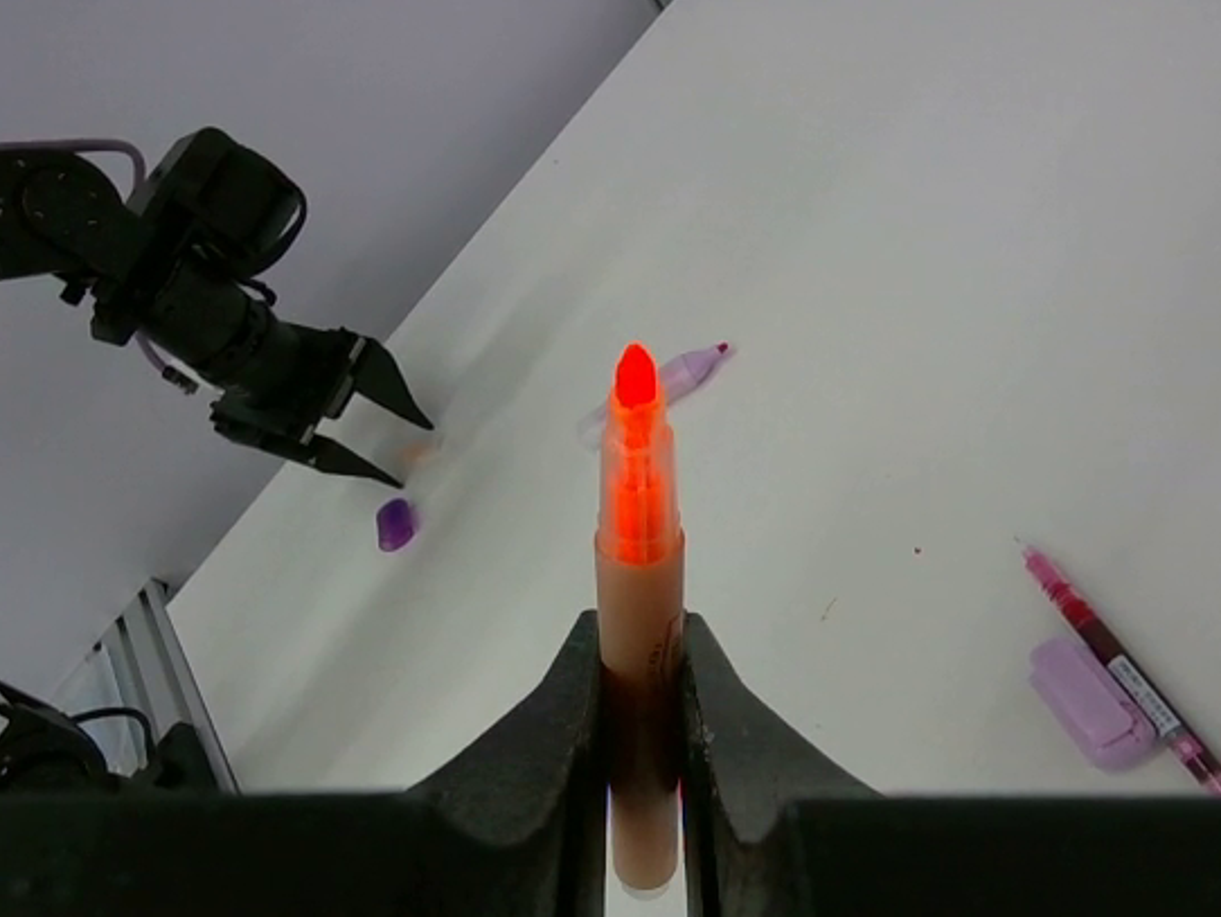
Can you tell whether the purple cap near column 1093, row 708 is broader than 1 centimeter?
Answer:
yes
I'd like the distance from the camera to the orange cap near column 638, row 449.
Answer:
Close to 9.9 centimeters.
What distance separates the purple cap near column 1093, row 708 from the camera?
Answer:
Roughly 29.4 centimeters from the viewpoint.
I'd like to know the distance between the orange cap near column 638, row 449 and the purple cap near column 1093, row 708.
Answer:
Straight line: 25.6 centimeters.
